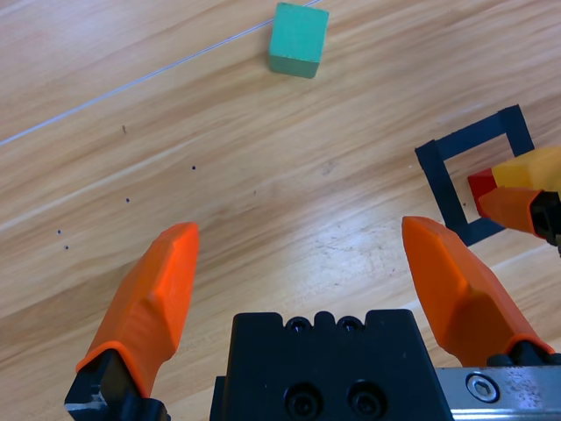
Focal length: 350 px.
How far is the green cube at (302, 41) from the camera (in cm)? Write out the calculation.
Real size ≈ 4.0 cm
Edges: (272, 36), (323, 45)
Size in pixels = √((323 − 272)² + (45 − 36)²) = 52 px
Distance from the camera = focal length × real size / size in pixels = 350 × 4.0 / 52 = 26.9 cm
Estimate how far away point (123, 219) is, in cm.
31.2
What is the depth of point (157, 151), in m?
0.307
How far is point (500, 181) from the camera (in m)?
0.262
